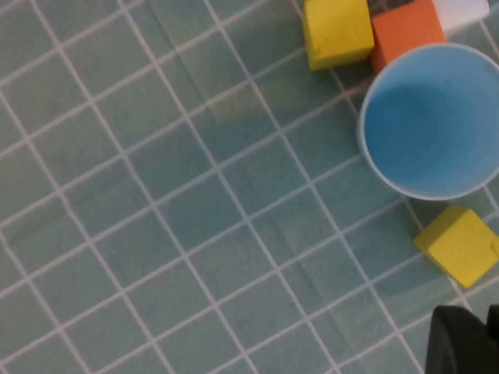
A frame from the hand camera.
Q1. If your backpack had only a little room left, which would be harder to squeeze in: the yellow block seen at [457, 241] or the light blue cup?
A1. The light blue cup.

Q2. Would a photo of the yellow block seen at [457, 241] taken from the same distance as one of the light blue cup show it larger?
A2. No.

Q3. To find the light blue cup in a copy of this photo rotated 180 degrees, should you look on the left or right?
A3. Left.

